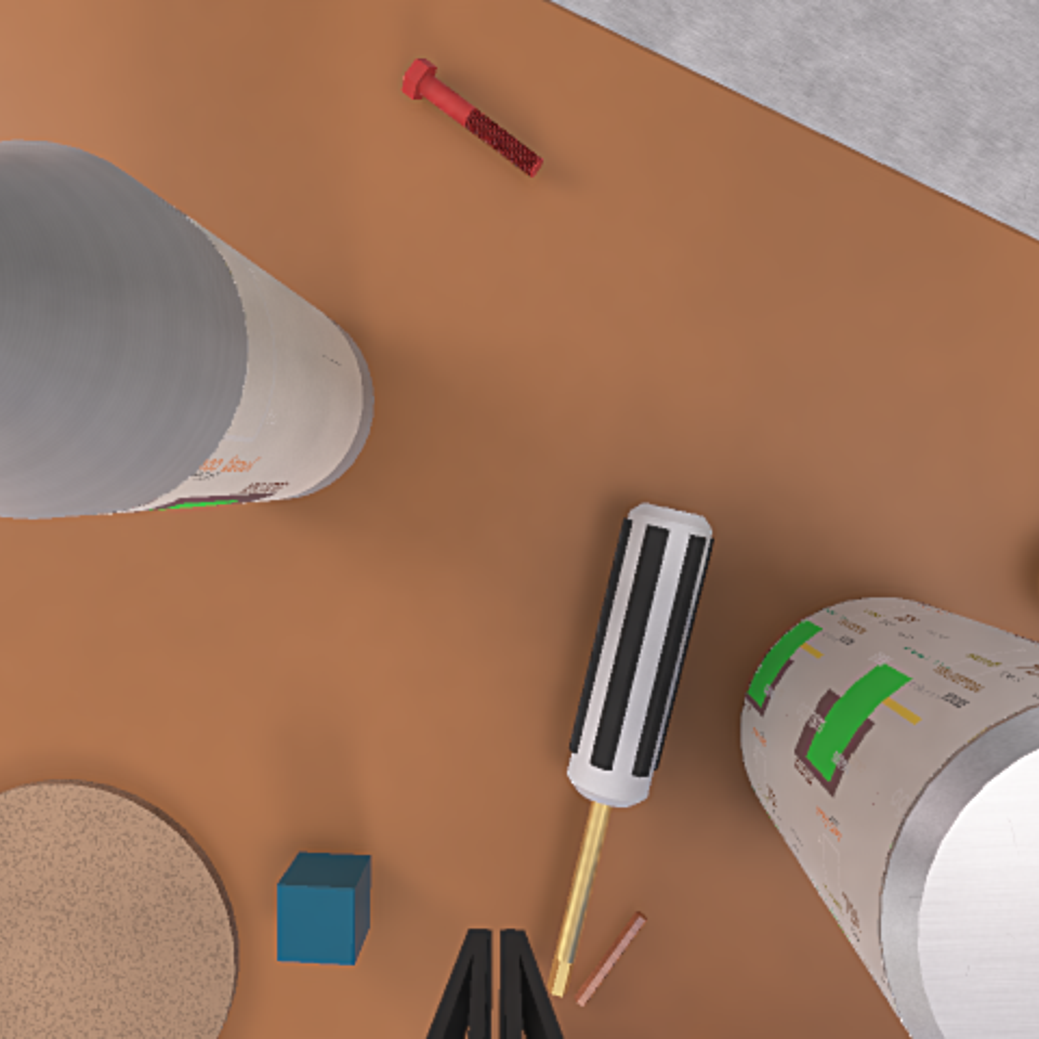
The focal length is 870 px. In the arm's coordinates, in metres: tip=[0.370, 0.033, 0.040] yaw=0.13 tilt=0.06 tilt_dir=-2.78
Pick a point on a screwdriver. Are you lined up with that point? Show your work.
Screwdriver: at (630, 687)
Spot straight below the gripper: (524, 714)
Gap right in the image ≈ 0.027 m
Gap up in the image ≈ 0.015 m
Image right, in the arm's axes = (cos(yaw), sin(yaw)) = (cos(0.13), sin(0.13)) = (0.992, 0.130)
Image up, in the arm's axes = (-sin(yaw), cos(yaw)) = (-0.130, 0.992)
Move = gap right * image right + gap up * image up = 0.027 * (0.992, 0.130) + 0.015 * (-0.130, 0.992) = (0.025, 0.018) m
New position = tip + move = (0.370, 0.033) + (0.025, 0.018) = (0.395, 0.051) m
Distance to move = sqrt(0.025^2 + 0.018^2) = 0.031 m
Lined up (within 0.02 m)? 0.031 >= 0.02, so no
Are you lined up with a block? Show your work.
Block: at (323, 908)
Spot straight below the gripper: (524, 714)
Gap right in the image ≈ -0.053 m
Gap up in the image ≈ -0.048 m
Image right, in the arm's axes = (cos(yaw), sin(yaw)) = (cos(0.13), sin(0.13)) = (0.992, 0.130)
Image up, in the arm's axes = (-sin(yaw), cos(yaw)) = (-0.130, 0.992)
Move = gap right * image right + gap up * image up = -0.053 * (0.992, 0.130) + (-0.048) * (-0.130, 0.992) = (-0.046, -0.055) m
New position = tip + move = (0.370, 0.033) + (-0.046, -0.055) = (0.324, -0.022) m
Distance to move = sqrt((-0.046)^2 + (-0.055)^2) = 0.072 m
Lined up (within 0.02 m)? 0.072 >= 0.02, so no
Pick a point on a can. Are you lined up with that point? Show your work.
Can: at (981, 819)
Spot straight below the gripper: (524, 714)
Gap right in the image ≈ 0.072 m
Gap up in the image ≈ 0.017 m, ignoring height (the point only appears below the landing spot because of the viewpoint)
Image right, in the arm's axes = (cos(yaw), sin(yaw)) = (cos(0.13), sin(0.13)) = (0.992, 0.130)
Image up, in the arm's axes = (-sin(yaw), cos(yaw)) = (-0.130, 0.992)
Move = gap right * image right + gap up * image up = 0.072 * (0.992, 0.130) + 0.017 * (-0.130, 0.992) = (0.069, 0.026) m
New position = tip + move = (0.370, 0.033) + (0.069, 0.026) = (0.439, 0.059) m
Distance to move = sqrt(0.069^2 + 0.026^2) = 0.074 m
Lined up (within 0.02 m)? 0.074 >= 0.02, so no
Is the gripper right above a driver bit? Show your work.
Driver bit: at (611, 957)
Spot straight below the gripper: (524, 714)
Gap right in the image ≈ 0.024 m
Gap up in the image ≈ -0.068 m
Image right, in the arm's axes = (cos(yaw), sin(yaw)) = (cos(0.13), sin(0.13)) = (0.992, 0.130)
Image up, in the arm's axes = (-sin(yaw), cos(yaw)) = (-0.130, 0.992)
Move = gap right * image right + gap up * image up = 0.024 * (0.992, 0.130) + (-0.068) * (-0.130, 0.992) = (0.033, -0.064) m
New position = tip + move = (0.370, 0.033) + (0.033, -0.064) = (0.403, -0.031) m
Distance to move = sqrt(0.033^2 + (-0.064)^2) = 0.072 m
Lined up (within 0.02 m)? 0.072 >= 0.02, so no
